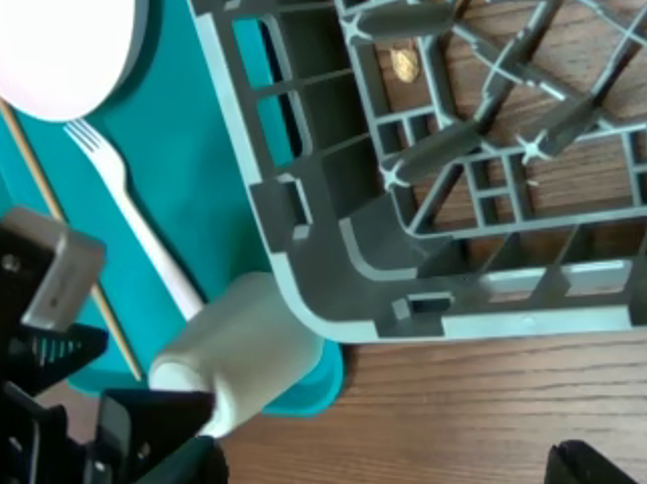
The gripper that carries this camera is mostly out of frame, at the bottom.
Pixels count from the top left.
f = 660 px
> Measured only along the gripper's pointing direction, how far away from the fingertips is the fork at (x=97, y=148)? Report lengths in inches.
13.5 inches.
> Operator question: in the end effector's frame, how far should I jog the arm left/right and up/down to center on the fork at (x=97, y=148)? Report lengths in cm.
It's 19.2 centimetres to the left and 5.7 centimetres down.
